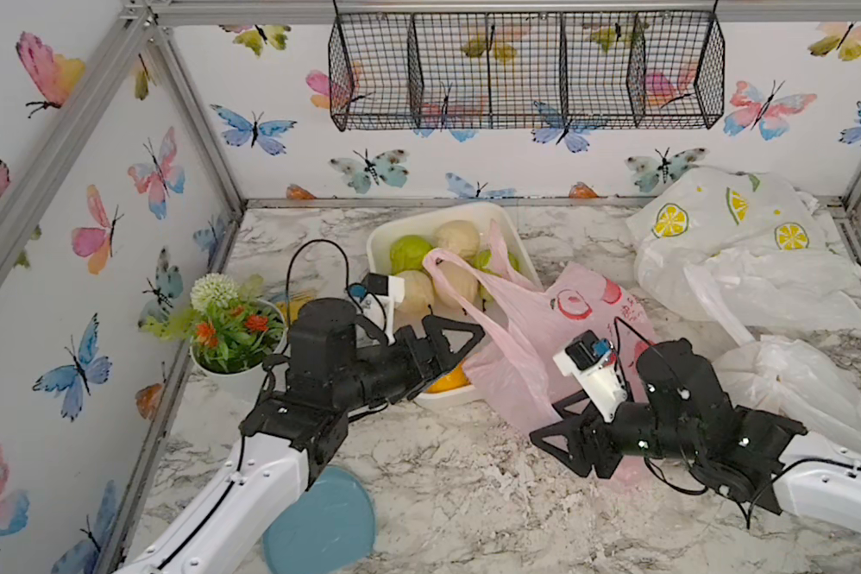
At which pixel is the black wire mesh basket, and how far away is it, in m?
(656, 56), 0.995 m
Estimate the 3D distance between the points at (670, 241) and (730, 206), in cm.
12.6
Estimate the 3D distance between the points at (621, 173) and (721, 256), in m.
0.29
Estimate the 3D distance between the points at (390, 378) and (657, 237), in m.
0.55
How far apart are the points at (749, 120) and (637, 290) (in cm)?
36.4
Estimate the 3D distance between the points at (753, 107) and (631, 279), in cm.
36.5
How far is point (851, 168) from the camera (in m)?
1.20
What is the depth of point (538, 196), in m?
1.28
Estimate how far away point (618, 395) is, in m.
0.71
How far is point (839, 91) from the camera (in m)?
1.08
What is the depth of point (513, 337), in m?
0.76
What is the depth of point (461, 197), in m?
1.27
